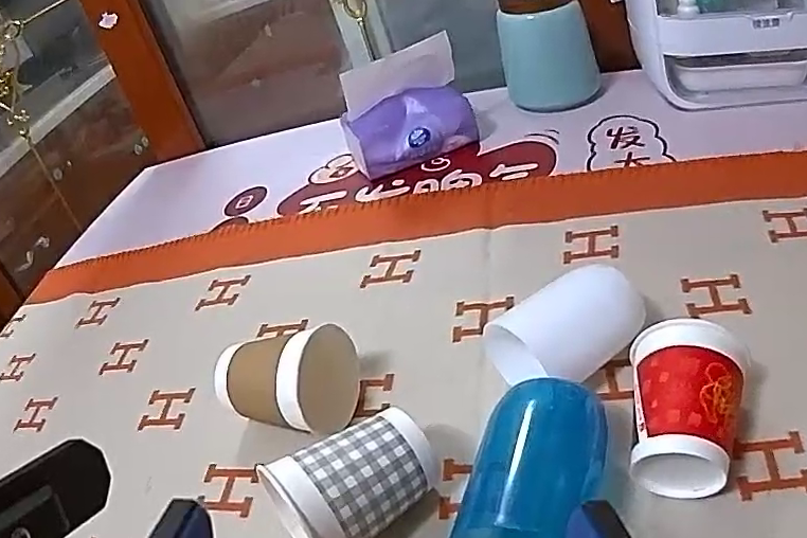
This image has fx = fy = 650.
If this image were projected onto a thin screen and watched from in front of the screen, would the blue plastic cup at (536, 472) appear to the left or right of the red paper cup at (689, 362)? Left
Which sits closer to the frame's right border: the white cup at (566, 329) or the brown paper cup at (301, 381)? The white cup
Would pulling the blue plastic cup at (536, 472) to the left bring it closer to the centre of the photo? Yes
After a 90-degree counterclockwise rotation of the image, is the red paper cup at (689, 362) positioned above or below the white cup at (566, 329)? Above
